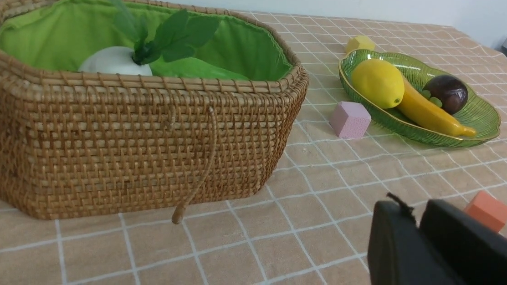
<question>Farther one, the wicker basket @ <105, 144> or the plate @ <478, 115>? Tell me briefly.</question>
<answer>Of the wicker basket @ <105, 144> and the plate @ <478, 115>, the camera is farther from the plate.</answer>
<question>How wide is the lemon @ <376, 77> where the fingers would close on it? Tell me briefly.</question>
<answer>To fit around the lemon @ <376, 77>, the fingers should spread 7.9 cm.</answer>
